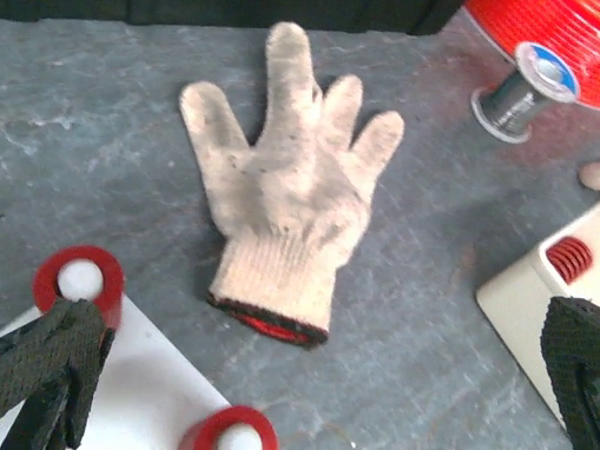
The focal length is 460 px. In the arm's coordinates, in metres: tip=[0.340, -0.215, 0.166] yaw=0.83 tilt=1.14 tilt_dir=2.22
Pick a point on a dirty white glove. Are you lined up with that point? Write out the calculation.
Dirty white glove: pixel (289, 197)
Going straight down, the gripper lands at: (246, 421)
Error right in the image ≈ 0.018 m
Error up in the image ≈ 0.124 m
Image right, in the arm's axes = (cos(yaw), sin(yaw)) = (cos(0.83), sin(0.83)) = (0.675, 0.738)
Image up, in the arm's axes = (-sin(yaw), cos(yaw)) = (-0.738, 0.675)
Move = error right * image right + error up * image up = 0.018 * (0.675, 0.738) + 0.124 * (-0.738, 0.675) = (-0.079, 0.097) m
Target = tip + move = (0.340, -0.215) + (-0.079, 0.097) = (0.261, -0.118) m
Distance to move = sqrt((-0.079)^2 + 0.097^2) = 0.125 m
Lined up (within 0.02 m)? 0.125 >= 0.02, so no
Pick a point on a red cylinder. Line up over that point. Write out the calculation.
Red cylinder: pixel (109, 302)
Going straight down, the gripper lands at: (246, 421)
Error right in the image ≈ -0.055 m
Error up in the image ≈ 0.038 m
Image right, in the arm's axes = (cos(yaw), sin(yaw)) = (cos(0.83), sin(0.83)) = (0.675, 0.738)
Image up, in the arm's axes = (-sin(yaw), cos(yaw)) = (-0.738, 0.675)
Move = error right * image right + error up * image up = -0.055 * (0.675, 0.738) + 0.038 * (-0.738, 0.675) = (-0.065, -0.015) m
Target = tip + move = (0.340, -0.215) + (-0.065, -0.015) = (0.275, -0.230) m
Distance to move = sqrt((-0.065)^2 + (-0.015)^2) = 0.067 m
Lined up already (within 0.02 m)? 0.067 >= 0.02, so no
